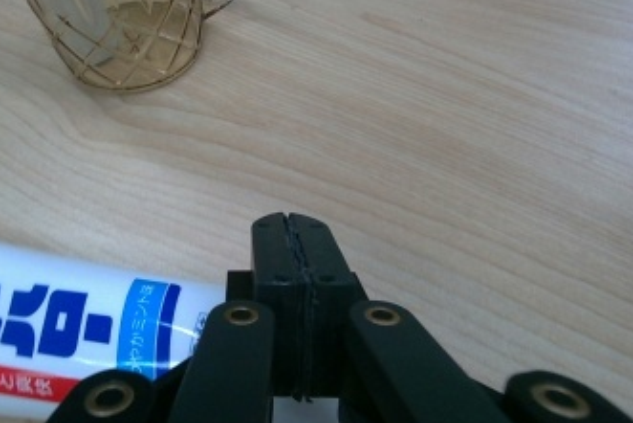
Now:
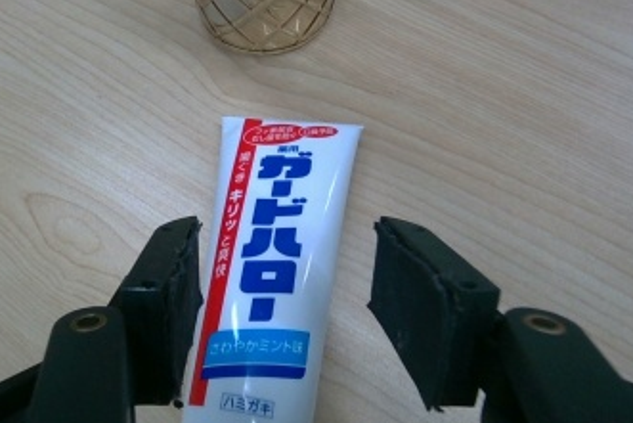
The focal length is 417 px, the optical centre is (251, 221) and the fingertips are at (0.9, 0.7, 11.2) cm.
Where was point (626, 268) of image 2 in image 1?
[523, 299]
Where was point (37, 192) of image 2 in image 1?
out of view
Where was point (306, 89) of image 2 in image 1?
[173, 125]
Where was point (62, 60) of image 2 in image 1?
out of view
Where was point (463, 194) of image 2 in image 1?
[341, 227]
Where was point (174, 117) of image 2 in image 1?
[25, 165]
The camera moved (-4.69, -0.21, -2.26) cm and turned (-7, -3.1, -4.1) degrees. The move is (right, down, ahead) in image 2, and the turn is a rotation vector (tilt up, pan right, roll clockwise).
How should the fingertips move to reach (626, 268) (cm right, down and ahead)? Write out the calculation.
In image 1: (523, 299)
Lens distortion: small
With the camera's turn undone = (523, 299) rotated by (7, 3.1, 4.1) degrees = (546, 269)
Disparity in x = 546 − 626 = -80 px
Pixels from centre = 546 − 251 = 295 px
Depth = (focal length × move right − pixels from centre × move ahead) / disparity = (417 × (-4.69) − 295 × (-2.26)) / (-80) = (-1955.73 − (-666.7)) / (-80) = -1289.03 / (-80) = 16.1 cm
Right of the camera = (x − centre x) × depth / focal length = (626 − 251) × 16.1 / 417 = 14.5 cm
Down from the camera = (y − centre y) × depth / focal length = (268 − 221) × 16.1 / 417 = 1.8 cm
Offset = (right, down, depth) − fingertips = (14.5, 1.8, 16.1) − (0.9, 0.7, 11.2) = (13.6, 1.1, 4.9) cm
Is that point where the fingertips would close? no
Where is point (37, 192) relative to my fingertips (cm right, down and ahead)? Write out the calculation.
In image 1: out of view, so can't triangulate
Depth by eye ≈ 18.7 cm
Right of the camera = (x − centre x) × depth / focal length = (37 − 251) × 18.7 / 417 = -9.6 cm
Down from the camera = (y − centre y) × depth / focal length = (192 − 221) × 18.7 / 417 = -1.3 cm
Offset = (right, down, depth) − fingertips = (-9.6, -1.3, 18.7) − (0.9, 0.7, 11.2) = (-10.5, -2.0, 7.5) cm
Is that point where the fingertips would close? no
